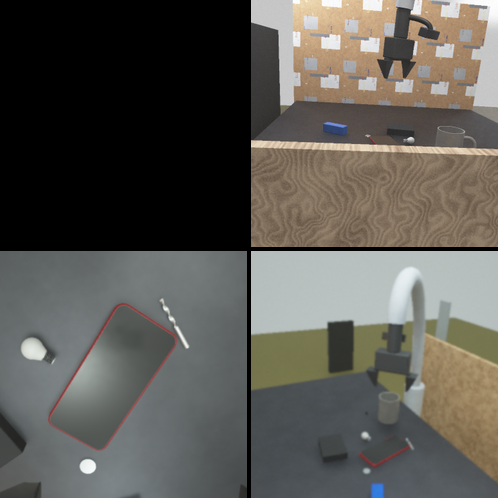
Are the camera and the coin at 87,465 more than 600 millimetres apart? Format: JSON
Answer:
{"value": false}
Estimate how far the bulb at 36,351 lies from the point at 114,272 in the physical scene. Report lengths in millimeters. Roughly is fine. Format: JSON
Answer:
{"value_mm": 112}
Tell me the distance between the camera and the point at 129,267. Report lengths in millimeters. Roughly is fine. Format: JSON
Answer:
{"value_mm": 319}
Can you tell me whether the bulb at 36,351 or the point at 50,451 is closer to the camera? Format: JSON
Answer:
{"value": "bulb at 36,351"}
